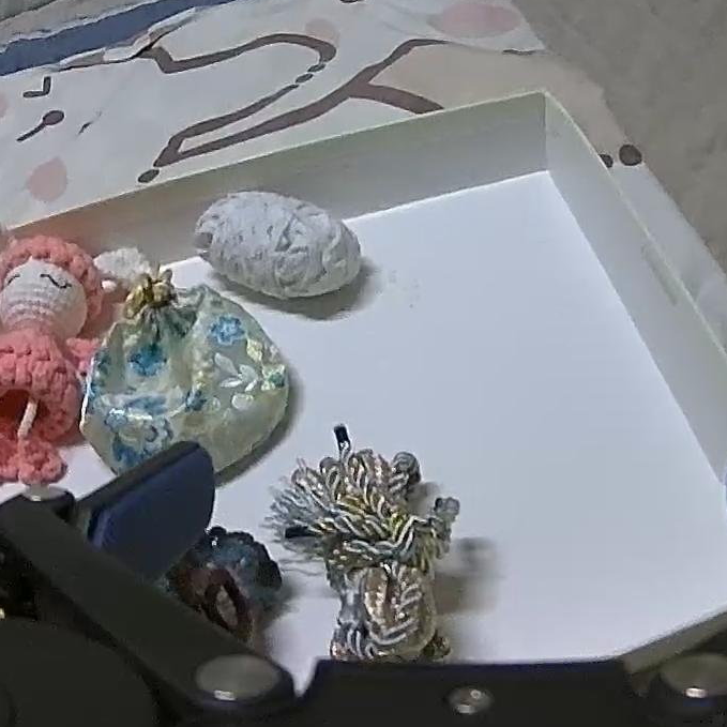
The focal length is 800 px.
The white knitted ball at (273, 244) width (centimeters)? Leave out the unit. Answer: 4.5
Checking: how far is the white knitted ball at (273, 244) from the white tray at (523, 341) (centimeters)? Leave out the unit. Answer: 11.8
What's the z-distance of the white knitted ball at (273, 244) from the camera (centimeters)? Leave out the unit. Answer: 34.8
For this image, determine the depth of the white tray. Use centimeters. Leave out the unit. Answer: 34.8
